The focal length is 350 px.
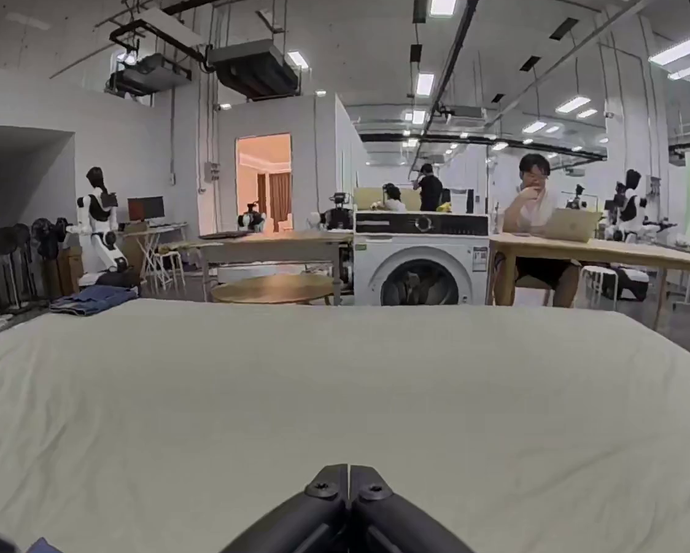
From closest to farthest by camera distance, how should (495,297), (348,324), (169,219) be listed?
(348,324), (495,297), (169,219)

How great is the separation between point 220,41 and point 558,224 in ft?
21.72

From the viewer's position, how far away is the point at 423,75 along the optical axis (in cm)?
614.6

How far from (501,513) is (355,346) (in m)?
0.48

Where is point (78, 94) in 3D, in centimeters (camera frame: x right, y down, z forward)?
(-387.8, -280.9, 373.0)

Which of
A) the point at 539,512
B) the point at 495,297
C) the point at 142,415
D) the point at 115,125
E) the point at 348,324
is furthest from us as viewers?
the point at 115,125

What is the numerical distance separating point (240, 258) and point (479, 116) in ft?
25.99

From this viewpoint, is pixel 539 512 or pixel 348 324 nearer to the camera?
pixel 539 512

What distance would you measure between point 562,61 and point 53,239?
920.0 cm

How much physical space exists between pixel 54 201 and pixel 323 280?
4.73m

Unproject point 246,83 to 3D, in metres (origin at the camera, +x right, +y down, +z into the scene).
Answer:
(-1.642, -3.295, 5.231)

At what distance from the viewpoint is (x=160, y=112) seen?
5.56 metres

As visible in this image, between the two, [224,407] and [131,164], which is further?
[131,164]

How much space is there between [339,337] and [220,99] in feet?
23.01

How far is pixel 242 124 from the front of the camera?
244.30 inches

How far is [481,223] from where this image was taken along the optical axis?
141.3 cm

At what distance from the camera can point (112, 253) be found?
11.040 ft

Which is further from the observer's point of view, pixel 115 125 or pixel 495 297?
pixel 115 125

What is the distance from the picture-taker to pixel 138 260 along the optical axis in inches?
172.90

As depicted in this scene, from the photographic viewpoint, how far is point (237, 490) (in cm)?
30.6

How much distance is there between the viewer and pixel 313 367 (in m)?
0.62

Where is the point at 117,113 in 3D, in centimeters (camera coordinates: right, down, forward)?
(-369.7, -278.4, 459.7)

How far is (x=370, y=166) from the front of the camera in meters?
8.23
